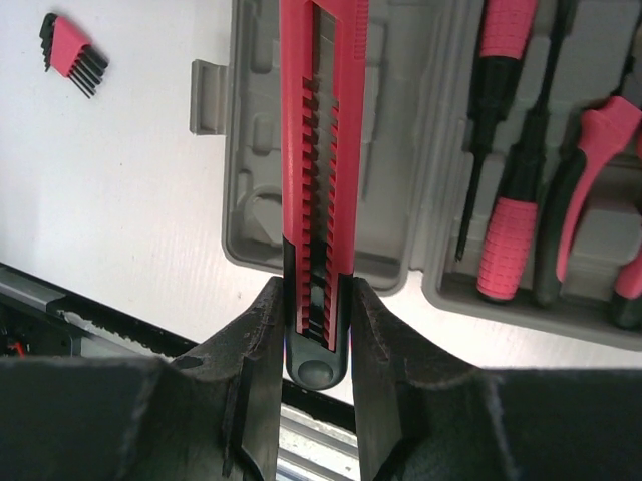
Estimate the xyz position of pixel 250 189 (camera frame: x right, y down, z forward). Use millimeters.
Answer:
(-48, -33, 256)

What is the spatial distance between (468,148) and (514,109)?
0.092ft

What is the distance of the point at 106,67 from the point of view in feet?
0.932

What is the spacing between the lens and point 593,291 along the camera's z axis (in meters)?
0.207

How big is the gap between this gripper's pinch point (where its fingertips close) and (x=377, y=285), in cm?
9.0

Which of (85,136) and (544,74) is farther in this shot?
(85,136)

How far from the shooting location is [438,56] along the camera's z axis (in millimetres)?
195

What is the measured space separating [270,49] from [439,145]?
12.0cm

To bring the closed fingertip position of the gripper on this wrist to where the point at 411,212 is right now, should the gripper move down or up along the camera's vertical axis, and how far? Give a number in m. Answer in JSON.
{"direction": "up", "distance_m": 0.032}

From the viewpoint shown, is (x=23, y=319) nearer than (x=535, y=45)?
No

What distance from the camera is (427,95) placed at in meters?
0.201

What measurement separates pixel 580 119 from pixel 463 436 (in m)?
0.203

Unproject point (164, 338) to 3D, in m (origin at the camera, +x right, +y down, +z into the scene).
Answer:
(-0.134, 0.082, 0.327)

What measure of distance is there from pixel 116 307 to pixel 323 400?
7.60 inches

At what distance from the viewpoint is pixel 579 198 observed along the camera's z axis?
18.8cm

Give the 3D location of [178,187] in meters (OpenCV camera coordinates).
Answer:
(-0.107, -0.039, 0.287)

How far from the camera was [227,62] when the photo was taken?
255 mm

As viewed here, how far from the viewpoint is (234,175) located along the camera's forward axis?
0.250m

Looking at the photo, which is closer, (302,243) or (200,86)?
(302,243)

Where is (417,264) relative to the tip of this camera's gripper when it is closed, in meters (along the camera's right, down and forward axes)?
(0.055, -0.004, 0.073)

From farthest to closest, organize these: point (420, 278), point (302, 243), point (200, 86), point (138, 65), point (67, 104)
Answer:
1. point (67, 104)
2. point (138, 65)
3. point (420, 278)
4. point (200, 86)
5. point (302, 243)

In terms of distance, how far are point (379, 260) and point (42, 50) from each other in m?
0.302

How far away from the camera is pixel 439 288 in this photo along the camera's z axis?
22.1cm

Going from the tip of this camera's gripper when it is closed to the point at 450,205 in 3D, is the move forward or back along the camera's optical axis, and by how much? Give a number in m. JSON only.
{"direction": "forward", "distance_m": 0.060}

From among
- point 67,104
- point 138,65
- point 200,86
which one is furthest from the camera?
point 67,104

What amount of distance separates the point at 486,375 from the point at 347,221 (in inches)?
3.53

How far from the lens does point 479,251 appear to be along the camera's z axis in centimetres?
21.9
